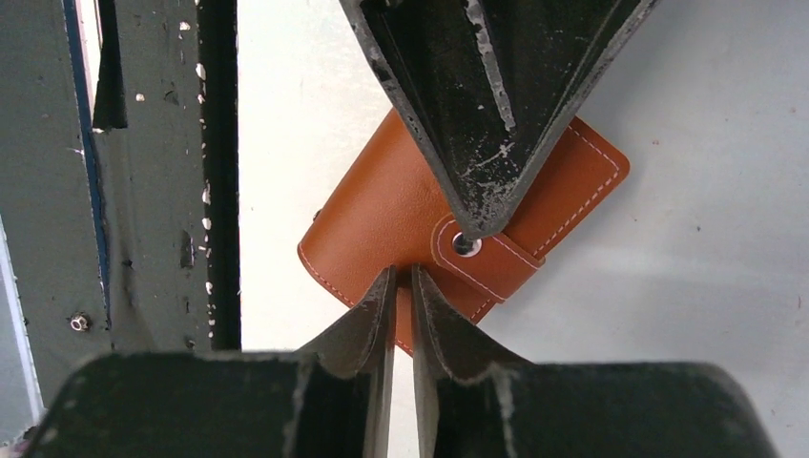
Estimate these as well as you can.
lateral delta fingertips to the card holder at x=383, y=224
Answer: Roughly 0.007 m left.
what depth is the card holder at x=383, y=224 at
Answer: Approximately 0.144 m.
